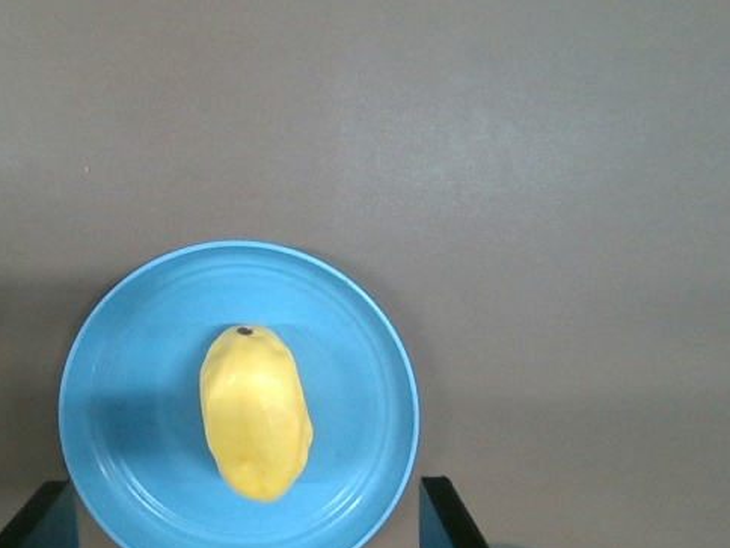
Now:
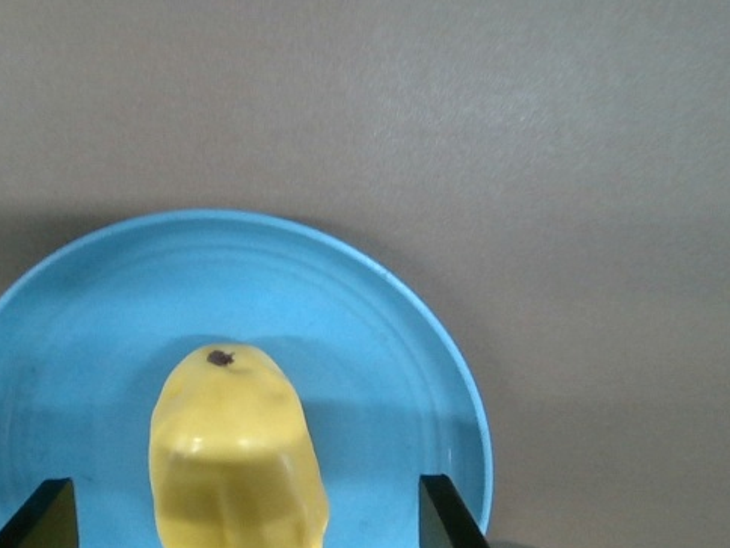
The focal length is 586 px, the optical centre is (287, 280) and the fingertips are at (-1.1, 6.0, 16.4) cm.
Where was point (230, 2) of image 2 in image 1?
[250, 111]
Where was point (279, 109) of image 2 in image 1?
[281, 178]
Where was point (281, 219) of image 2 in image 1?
[281, 246]
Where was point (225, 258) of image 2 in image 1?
[246, 273]
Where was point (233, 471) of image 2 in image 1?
[253, 395]
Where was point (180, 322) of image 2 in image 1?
[217, 315]
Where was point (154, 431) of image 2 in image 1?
[203, 375]
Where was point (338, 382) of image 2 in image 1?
[319, 354]
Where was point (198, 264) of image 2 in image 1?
[228, 277]
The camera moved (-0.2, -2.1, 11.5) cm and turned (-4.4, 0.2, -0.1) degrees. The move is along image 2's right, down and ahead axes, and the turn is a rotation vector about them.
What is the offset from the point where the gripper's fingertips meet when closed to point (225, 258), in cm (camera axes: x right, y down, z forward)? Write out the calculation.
Match in image 1: (246, 273)
Lens distortion: small
Without the rotation = (246, 273) rotated by (4.4, -0.2, 0.1) degrees = (244, 228)
Shift in y = 228 − 258 = -30 px
Pixels from centre = 228 − 280 = -52 px
Depth = (focal length × move down − pixels from centre × move ahead) ÷ shift = (586 × (-2.1) − (-52) × 11.5) ÷ (-30) = (-1230.6 − (-598)) ÷ (-30) = -632.6 ÷ (-30) = 21.1 cm
Right of the camera = (x − centre x) × depth ÷ focal length = (225 − 287) × 21.1 ÷ 586 = -2.2 cm
Down from the camera = (y − centre y) × depth ÷ focal length = (258 − 280) × 21.1 ÷ 586 = -0.8 cm
From the fingertips = (right, down, depth) − fingertips = (-2.2, -0.8, 21.1) − (-1.1, 6.0, 16.4) = (-1.1, -6.8, 4.7) cm
Between the fingers? no
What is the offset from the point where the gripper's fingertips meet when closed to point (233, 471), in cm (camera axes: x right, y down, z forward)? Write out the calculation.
Match in image 1: (253, 395)
Lens distortion: small
Without the rotation = (253, 395) rotated by (4.4, -0.2, 0.1) degrees = (251, 349)
Shift in y = 349 − 471 = -122 px
Pixels from centre = 349 − 280 = 69 px
Depth = (focal length × move down − pixels from centre × move ahead) ÷ shift = (586 × (-2.1) − 69 × 11.5) ÷ (-122) = (-1230.6 − 793.5) ÷ (-122) = -2024.1 ÷ (-122) = 16.6 cm
Right of the camera = (x − centre x) × depth ÷ focal length = (233 − 287) × 16.6 ÷ 586 = -1.5 cm
Down from the camera = (y − centre y) × depth ÷ focal length = (471 − 280) × 16.6 ÷ 586 = 5.4 cm
From the fingertips = (right, down, depth) − fingertips = (-1.5, 5.4, 16.6) − (-1.1, 6.0, 16.4) = (-0.4, -0.6, 0.2) cm
Between the fingers? yes
